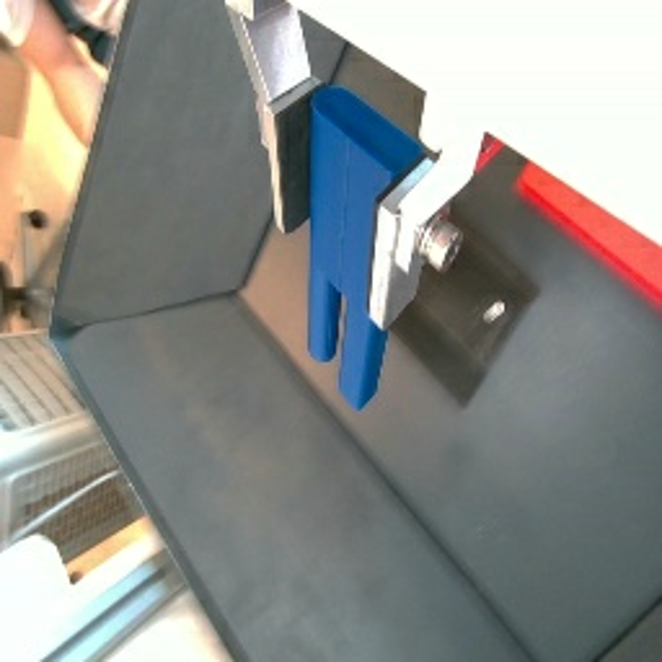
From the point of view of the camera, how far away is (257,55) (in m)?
0.118

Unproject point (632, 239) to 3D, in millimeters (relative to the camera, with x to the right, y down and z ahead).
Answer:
(238, -53, 308)

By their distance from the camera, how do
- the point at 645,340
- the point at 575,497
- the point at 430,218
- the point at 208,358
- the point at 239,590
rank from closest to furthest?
the point at 430,218, the point at 645,340, the point at 575,497, the point at 239,590, the point at 208,358

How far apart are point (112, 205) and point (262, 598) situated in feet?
1.247

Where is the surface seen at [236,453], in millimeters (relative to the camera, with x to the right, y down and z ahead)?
(-102, 109, 474)

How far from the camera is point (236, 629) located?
1.345 feet

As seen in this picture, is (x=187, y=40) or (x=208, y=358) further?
(x=208, y=358)

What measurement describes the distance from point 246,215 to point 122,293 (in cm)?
18.2

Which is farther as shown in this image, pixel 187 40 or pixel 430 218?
pixel 187 40

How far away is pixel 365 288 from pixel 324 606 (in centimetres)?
35.7

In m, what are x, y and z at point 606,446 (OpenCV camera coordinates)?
(0.261, 0.080, 0.368)

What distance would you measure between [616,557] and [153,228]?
0.560 meters

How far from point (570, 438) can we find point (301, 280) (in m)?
0.318

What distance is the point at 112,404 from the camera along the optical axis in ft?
1.619

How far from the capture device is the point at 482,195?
40.1 cm

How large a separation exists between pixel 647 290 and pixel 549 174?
0.333 feet

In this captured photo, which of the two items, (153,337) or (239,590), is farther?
(153,337)

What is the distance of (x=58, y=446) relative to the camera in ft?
2.446

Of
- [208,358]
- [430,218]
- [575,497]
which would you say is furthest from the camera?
[208,358]

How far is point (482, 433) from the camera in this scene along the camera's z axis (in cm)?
41.9

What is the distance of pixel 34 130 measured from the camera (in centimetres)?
170.3

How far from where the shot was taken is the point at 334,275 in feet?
0.515

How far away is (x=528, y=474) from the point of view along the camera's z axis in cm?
40.1
